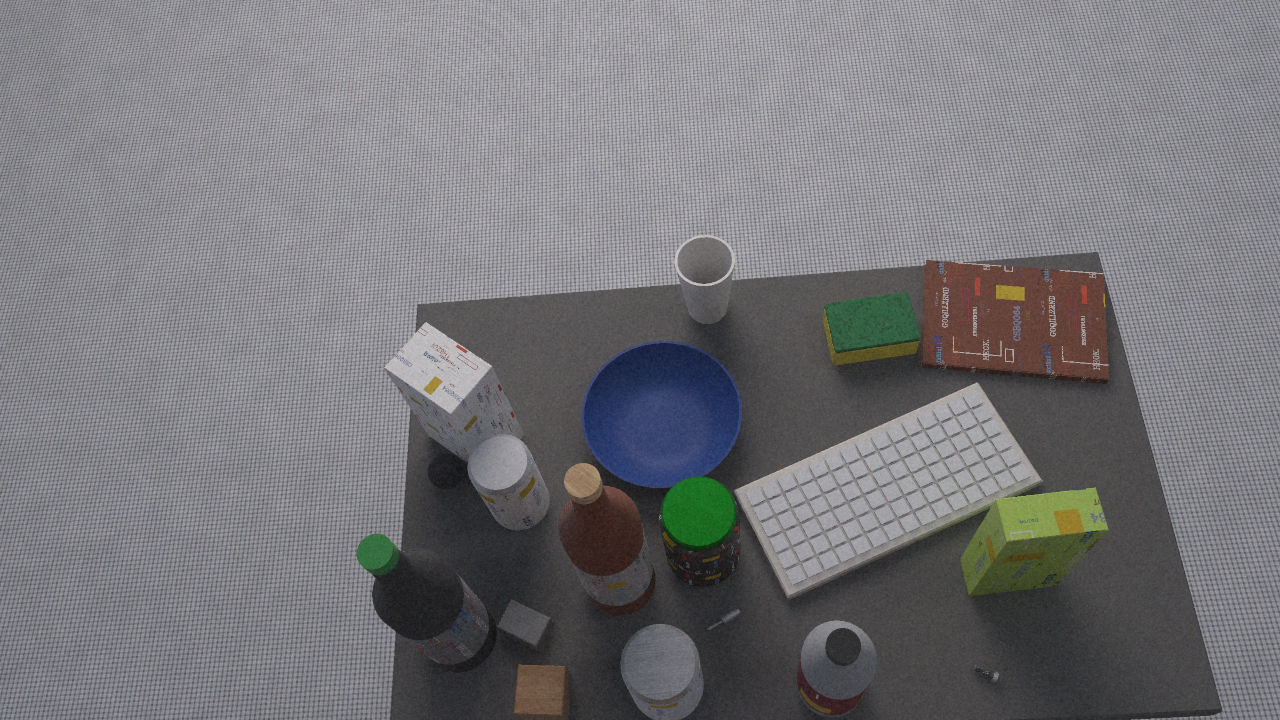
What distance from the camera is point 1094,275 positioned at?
4.136ft

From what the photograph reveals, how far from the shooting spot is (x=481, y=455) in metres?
1.10

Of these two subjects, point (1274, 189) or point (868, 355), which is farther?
point (1274, 189)

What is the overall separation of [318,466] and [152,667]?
0.43 m

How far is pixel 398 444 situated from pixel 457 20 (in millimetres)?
1039

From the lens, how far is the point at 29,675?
1.86 meters

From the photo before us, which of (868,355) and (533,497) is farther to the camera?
(868,355)

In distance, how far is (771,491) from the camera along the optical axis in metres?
1.17

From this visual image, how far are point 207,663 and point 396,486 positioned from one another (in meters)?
0.43

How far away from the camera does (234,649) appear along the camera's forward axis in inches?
72.77

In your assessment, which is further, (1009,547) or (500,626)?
(500,626)

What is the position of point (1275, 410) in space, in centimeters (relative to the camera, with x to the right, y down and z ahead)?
(110.0, 8.7, 187.9)

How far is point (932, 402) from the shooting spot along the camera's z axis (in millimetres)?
1206

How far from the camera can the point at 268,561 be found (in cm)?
191.5

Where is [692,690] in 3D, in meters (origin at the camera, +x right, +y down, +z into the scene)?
(0.049, 0.307, 1.008)

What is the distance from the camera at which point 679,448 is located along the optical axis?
47.89 inches

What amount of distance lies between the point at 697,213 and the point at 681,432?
101.8 centimetres

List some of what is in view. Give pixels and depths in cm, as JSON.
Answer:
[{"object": "bowl", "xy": [661, 413], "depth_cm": 123.8}, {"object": "jar", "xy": [700, 531], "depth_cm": 103.7}]
